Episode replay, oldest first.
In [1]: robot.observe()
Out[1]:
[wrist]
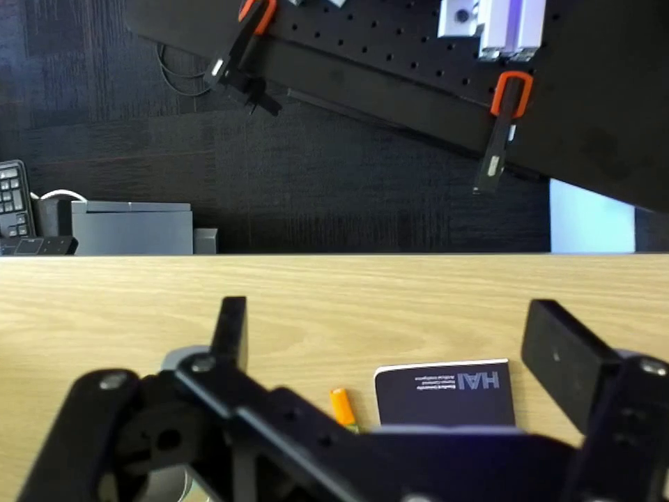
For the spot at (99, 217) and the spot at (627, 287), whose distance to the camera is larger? The more distant is the spot at (99, 217).
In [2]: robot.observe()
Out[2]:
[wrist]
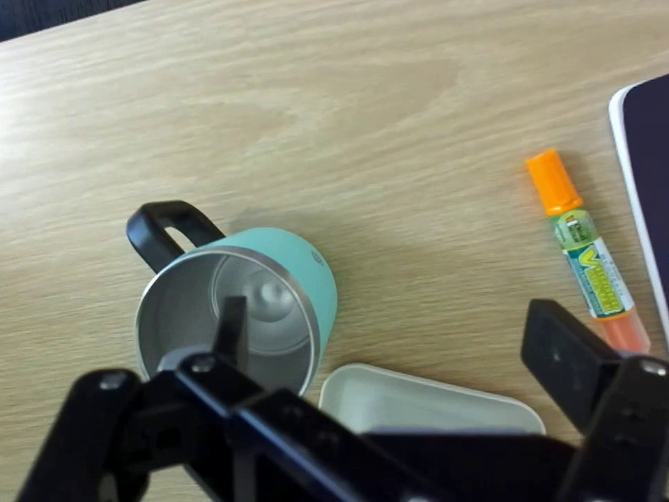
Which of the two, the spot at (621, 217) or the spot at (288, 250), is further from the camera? The spot at (621, 217) is deeper.
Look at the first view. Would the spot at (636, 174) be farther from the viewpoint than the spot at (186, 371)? Yes
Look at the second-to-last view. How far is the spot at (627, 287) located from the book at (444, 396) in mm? Close to 205 mm.
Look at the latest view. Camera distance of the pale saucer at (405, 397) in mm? Maybe 343 mm.
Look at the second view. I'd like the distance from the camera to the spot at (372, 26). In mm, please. The camera is 312 mm from the spot at (372, 26).
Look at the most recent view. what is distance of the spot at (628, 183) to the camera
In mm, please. That's 305 mm.
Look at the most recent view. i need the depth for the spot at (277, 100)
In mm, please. That's 322 mm.
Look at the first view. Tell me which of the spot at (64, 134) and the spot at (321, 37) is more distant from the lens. It's the spot at (64, 134).
